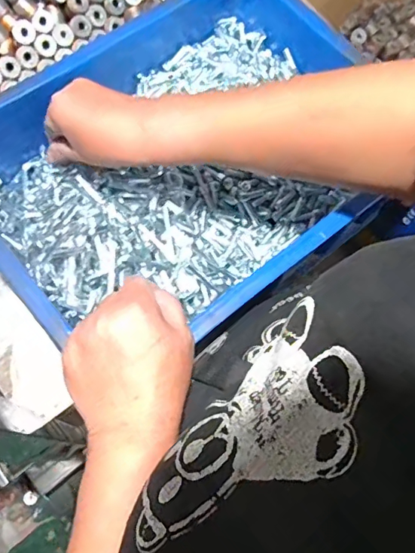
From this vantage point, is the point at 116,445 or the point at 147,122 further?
the point at 147,122

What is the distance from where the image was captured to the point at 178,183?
0.495 m

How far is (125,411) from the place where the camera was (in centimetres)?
30.2

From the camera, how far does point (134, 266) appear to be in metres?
0.432

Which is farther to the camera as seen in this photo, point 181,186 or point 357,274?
point 181,186

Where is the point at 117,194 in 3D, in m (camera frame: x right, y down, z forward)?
(-0.091, -0.083, 0.473)

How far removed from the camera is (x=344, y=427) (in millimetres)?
195

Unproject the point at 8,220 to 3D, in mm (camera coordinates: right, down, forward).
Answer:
(-200, -57, 459)

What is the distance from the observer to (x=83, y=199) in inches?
17.58

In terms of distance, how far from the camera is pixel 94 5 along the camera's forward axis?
0.538 metres

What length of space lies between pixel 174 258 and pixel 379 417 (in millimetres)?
293

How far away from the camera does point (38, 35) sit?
20.09 inches

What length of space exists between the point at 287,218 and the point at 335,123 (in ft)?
0.580

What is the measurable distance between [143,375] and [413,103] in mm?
246

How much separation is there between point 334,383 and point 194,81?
417 millimetres

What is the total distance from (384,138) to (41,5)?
1.326ft

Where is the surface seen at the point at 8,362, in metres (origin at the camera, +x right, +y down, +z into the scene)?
(-0.209, 0.090, 0.475)

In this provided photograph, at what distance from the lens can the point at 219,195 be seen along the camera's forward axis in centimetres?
50.5

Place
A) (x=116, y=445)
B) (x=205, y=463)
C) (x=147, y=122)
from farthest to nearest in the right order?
(x=147, y=122) > (x=116, y=445) > (x=205, y=463)

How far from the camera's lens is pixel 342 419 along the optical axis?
0.198 metres

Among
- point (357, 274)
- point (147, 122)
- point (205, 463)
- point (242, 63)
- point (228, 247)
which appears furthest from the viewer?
point (242, 63)

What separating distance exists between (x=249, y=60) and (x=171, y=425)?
420 mm

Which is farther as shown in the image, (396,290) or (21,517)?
(21,517)
